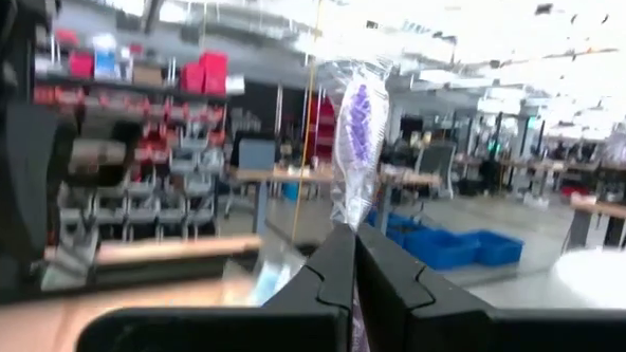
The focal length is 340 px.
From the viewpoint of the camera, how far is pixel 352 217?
106 millimetres

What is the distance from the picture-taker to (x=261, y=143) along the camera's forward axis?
2.148 metres

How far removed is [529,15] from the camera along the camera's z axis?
364.8cm

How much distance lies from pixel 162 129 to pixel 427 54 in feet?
12.835

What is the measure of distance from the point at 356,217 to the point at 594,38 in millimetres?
4863

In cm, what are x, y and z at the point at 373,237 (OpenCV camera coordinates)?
(1.6, 1.7, 9.2)

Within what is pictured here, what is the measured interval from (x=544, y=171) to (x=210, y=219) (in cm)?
449.3

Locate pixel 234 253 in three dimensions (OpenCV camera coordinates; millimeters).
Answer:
(-138, 136, 602)

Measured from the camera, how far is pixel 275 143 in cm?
218.6

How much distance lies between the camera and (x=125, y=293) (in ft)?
1.544

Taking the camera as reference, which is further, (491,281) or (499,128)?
(499,128)

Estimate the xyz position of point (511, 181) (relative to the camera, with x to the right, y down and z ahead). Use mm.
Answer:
(2779, 74, 4719)

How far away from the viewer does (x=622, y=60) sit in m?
3.667

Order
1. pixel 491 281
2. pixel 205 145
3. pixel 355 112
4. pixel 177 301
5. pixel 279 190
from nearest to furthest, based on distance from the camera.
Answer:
pixel 355 112 < pixel 177 301 < pixel 205 145 < pixel 491 281 < pixel 279 190

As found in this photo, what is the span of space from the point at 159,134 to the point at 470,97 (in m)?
4.243

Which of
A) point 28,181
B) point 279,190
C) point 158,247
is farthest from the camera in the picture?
point 279,190

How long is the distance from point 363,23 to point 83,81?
3524mm

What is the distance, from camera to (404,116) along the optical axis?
4.925 m

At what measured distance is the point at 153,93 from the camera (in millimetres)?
1908

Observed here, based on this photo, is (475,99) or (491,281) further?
(475,99)

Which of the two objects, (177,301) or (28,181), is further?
(177,301)

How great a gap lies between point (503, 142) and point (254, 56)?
361.2 cm

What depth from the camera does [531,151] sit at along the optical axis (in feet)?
15.045
